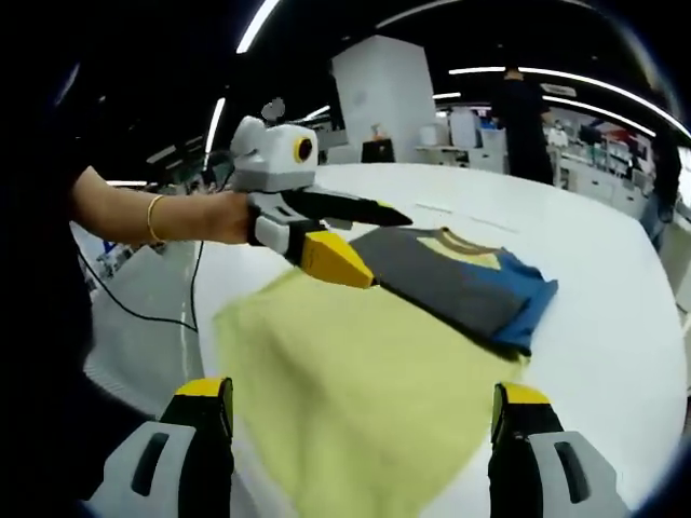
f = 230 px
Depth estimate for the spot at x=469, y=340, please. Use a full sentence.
Along the camera's viewing axis, the spot at x=469, y=340 is 21.3 centimetres out.
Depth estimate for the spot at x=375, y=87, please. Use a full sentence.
Along the camera's viewing axis, the spot at x=375, y=87 is 234.5 centimetres out.
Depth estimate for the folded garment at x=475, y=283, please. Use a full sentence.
Along the camera's viewing axis, the folded garment at x=475, y=283 is 27.4 centimetres out.
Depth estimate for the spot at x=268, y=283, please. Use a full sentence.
Along the camera's viewing axis, the spot at x=268, y=283 is 38.5 centimetres out.
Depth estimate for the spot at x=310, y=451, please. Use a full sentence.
Along the camera's viewing axis, the spot at x=310, y=451 is 14.9 centimetres out.
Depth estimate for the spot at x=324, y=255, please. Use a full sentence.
Along the camera's viewing axis, the spot at x=324, y=255 is 13.1 centimetres out.
